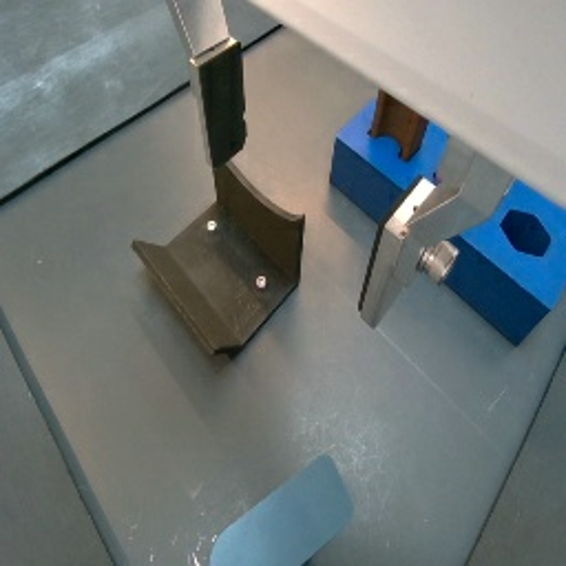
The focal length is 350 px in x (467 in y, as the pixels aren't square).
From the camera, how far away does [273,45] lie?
536 mm

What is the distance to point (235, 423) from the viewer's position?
0.286 metres

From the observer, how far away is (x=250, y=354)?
313 millimetres

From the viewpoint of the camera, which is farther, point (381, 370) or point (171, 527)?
point (381, 370)

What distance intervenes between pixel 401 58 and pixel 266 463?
247mm

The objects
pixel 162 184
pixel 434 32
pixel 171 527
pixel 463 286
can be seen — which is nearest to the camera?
pixel 434 32

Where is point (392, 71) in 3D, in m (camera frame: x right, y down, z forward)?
(0.026, -0.036, 0.077)

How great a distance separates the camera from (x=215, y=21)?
135 millimetres

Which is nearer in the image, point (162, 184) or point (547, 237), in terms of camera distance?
point (547, 237)

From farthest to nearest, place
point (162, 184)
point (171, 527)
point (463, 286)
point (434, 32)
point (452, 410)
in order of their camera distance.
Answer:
point (162, 184)
point (463, 286)
point (452, 410)
point (171, 527)
point (434, 32)

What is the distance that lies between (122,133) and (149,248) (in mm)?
185

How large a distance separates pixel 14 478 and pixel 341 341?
262 millimetres

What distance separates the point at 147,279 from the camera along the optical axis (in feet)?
1.138

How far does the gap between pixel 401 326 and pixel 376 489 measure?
0.115 m

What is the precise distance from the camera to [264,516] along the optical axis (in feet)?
0.398

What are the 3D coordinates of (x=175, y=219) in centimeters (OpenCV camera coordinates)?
(-11.1, -5.2, 38.1)

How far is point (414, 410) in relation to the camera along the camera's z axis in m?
0.291

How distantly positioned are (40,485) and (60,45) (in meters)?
0.373

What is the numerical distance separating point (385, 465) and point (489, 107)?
0.821 ft

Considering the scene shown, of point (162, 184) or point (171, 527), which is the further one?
point (162, 184)

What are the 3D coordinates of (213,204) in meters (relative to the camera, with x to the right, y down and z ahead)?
(-0.070, -0.065, 0.380)

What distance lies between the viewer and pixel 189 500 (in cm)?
26.0

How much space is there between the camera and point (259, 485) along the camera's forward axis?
26.6 cm
